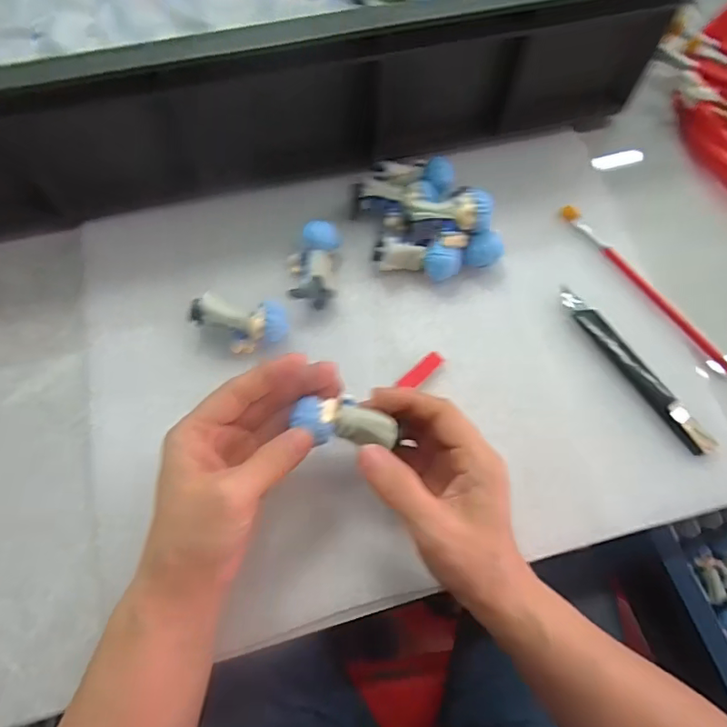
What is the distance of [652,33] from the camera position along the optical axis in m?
0.386

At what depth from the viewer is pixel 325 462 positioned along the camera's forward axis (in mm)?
318

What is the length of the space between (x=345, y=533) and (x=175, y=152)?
0.287 meters

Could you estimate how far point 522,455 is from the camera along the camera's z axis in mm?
342

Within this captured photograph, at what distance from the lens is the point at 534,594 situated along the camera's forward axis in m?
0.272

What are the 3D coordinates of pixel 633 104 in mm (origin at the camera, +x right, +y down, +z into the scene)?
(231, -221, 445)

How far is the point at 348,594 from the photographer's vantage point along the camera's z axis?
0.999 feet

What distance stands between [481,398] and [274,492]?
0.492ft

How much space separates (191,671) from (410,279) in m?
0.279

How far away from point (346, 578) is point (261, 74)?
0.322 metres

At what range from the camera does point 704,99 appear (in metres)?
0.438

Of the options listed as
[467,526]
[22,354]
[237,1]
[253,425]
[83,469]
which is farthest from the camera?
[237,1]

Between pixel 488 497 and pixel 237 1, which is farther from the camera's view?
pixel 237 1

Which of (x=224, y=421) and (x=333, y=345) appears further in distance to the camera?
(x=333, y=345)

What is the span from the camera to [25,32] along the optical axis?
0.433m

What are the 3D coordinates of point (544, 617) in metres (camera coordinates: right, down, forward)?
(0.093, 0.130, 0.266)

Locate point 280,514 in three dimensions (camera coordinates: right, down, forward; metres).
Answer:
(-0.050, 0.091, 0.312)

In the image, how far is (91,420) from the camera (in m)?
0.331

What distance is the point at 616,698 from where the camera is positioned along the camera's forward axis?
262mm

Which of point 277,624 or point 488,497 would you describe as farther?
point 277,624

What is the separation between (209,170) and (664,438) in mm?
366

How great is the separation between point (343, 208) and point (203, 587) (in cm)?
27.6

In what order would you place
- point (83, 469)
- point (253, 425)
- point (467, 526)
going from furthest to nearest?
point (83, 469) → point (253, 425) → point (467, 526)
